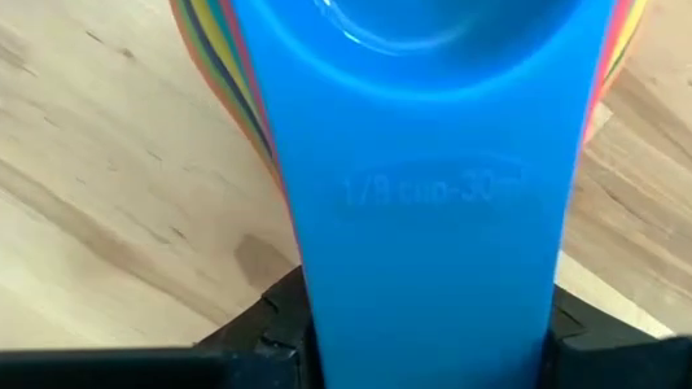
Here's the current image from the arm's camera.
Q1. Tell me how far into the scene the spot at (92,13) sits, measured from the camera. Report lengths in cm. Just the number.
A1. 13.7

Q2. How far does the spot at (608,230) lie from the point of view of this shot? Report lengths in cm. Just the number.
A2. 13.5

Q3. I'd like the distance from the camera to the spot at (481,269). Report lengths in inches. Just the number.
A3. 2.4

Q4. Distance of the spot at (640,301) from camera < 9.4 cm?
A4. No.

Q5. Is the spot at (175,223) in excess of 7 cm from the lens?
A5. Yes.

